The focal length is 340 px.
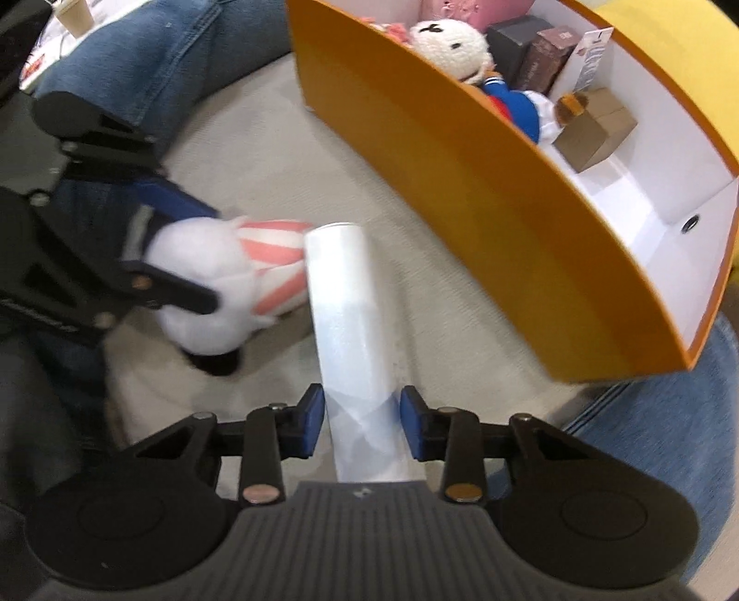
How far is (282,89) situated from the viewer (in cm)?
24.7

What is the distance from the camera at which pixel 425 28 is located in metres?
0.17

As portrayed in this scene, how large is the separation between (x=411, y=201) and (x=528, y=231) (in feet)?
0.31

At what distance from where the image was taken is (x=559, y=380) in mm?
187

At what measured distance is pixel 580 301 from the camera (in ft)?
0.43

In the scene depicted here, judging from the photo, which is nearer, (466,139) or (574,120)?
(466,139)

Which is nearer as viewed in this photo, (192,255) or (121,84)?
(192,255)

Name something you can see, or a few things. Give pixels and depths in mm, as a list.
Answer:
- orange box (462,162): 142 mm
- brown cardboard box (596,126): 191 mm
- knitted rabbit doll (450,44): 177 mm
- white box (347,315): 134 mm

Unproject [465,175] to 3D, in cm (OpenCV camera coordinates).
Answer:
(4.7, -6.2, 14.7)

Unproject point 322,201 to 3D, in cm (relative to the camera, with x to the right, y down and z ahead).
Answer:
(-2.8, -7.2, 22.1)

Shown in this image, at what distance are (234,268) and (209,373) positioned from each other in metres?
0.09

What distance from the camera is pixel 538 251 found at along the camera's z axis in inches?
5.37

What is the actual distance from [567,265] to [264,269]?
136mm

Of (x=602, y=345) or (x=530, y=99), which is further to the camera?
(x=530, y=99)

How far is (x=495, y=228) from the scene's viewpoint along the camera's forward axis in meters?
0.15

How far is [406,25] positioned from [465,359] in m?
0.28

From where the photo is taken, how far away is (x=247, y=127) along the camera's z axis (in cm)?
23.8

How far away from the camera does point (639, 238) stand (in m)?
0.21
